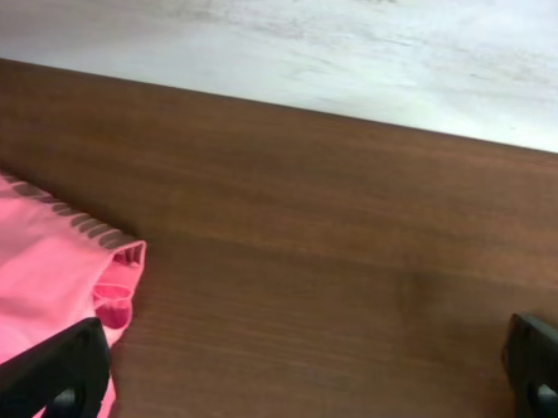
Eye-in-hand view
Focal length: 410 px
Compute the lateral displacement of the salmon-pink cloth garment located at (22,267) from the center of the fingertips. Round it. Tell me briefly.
Around 22 cm left.

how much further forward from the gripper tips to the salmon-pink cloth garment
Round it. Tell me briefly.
About 18 cm, forward only.

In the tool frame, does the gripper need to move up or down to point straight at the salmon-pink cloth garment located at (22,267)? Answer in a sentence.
Go down.

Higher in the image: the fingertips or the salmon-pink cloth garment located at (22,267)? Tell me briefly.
The salmon-pink cloth garment located at (22,267) is higher in the image.

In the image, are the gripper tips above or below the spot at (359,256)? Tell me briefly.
The gripper tips appear below the spot at (359,256) in the image.

